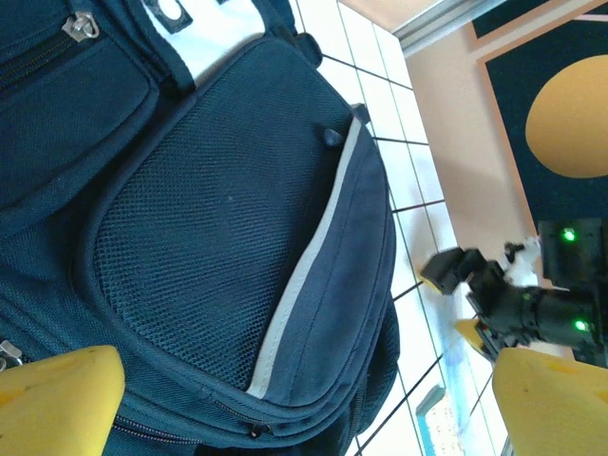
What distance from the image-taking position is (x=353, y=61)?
503mm

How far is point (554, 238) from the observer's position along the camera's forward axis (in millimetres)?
353

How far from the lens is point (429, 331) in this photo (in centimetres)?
48.7

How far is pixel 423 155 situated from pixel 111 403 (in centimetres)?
60.5

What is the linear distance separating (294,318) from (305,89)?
0.562 feet

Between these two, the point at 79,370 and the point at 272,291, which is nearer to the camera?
the point at 79,370

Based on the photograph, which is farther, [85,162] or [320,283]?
[320,283]

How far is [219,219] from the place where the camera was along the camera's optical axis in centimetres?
18.9

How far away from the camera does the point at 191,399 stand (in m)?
0.166

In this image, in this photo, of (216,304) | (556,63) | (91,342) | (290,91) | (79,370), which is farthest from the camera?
(556,63)

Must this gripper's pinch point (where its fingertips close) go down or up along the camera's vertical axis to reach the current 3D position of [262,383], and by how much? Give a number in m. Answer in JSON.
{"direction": "down", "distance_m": 0.036}

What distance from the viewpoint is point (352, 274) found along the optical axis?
0.243 metres

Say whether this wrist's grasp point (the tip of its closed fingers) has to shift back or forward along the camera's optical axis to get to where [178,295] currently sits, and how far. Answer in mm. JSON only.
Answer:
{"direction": "forward", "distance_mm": 67}

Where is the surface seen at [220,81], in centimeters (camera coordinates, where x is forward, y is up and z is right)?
(21.4, 8.5, -4.7)

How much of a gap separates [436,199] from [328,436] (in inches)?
18.69

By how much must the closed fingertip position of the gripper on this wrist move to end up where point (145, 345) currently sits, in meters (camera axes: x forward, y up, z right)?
(0.046, -0.009, -0.060)

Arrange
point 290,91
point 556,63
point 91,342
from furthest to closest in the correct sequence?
point 556,63 > point 290,91 > point 91,342

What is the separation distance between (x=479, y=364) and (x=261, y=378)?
0.530 m

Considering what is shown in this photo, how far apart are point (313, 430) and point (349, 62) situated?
439mm

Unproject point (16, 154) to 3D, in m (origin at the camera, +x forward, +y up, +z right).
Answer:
(0.134, 0.027, -0.103)

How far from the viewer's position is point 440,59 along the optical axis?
2.235ft

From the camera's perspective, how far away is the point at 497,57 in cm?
62.9

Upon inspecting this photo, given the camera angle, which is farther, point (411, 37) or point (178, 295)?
point (411, 37)

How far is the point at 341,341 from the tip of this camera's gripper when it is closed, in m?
0.130

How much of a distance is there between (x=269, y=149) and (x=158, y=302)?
122 mm

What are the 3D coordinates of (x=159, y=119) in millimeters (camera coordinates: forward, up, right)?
(189, 56, -72)

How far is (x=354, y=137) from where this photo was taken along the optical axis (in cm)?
28.9
